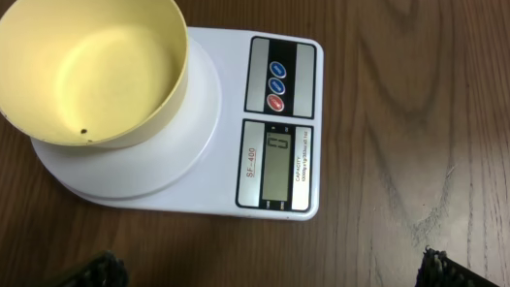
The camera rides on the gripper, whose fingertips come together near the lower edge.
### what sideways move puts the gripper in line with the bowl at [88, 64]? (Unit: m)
Estimate: 0.135 metres to the left.

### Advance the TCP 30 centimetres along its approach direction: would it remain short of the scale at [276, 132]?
no

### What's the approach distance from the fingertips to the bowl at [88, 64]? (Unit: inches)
6.5 inches forward.

